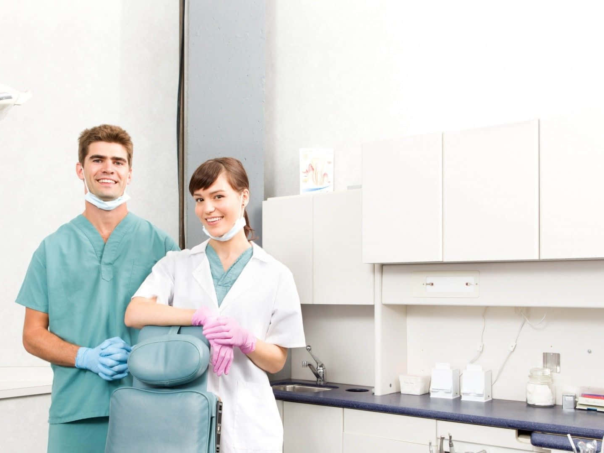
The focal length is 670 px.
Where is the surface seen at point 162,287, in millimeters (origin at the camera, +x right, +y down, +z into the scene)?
(-531, 233, 2513)

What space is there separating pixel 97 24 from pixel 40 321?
2.44 metres

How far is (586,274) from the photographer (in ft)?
9.78

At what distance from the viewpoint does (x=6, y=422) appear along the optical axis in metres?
3.23

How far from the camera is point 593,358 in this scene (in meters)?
3.20

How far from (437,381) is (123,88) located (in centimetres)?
267

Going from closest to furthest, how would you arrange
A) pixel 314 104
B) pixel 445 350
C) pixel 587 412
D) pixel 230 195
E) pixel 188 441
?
1. pixel 188 441
2. pixel 230 195
3. pixel 587 412
4. pixel 445 350
5. pixel 314 104

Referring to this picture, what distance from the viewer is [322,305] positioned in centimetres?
416

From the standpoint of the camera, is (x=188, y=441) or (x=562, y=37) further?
(x=562, y=37)

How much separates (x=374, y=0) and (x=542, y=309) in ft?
6.97

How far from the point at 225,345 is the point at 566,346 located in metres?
1.84

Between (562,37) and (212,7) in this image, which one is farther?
(212,7)

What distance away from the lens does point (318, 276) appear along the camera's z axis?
3.82 meters

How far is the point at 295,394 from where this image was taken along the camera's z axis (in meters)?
3.56

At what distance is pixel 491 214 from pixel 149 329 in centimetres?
164

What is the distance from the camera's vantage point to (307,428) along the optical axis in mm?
3500

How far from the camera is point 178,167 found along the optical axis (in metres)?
4.27

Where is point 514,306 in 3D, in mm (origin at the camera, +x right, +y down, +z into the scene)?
(1054, 397, 3330)

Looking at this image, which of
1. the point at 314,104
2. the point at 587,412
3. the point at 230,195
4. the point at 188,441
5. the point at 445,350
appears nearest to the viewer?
the point at 188,441

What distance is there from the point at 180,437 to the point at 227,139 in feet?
7.51

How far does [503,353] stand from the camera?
3452 millimetres

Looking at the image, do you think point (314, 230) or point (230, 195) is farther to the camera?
point (314, 230)

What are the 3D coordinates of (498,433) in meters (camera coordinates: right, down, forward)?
(0.85, 0.89, 2.89)
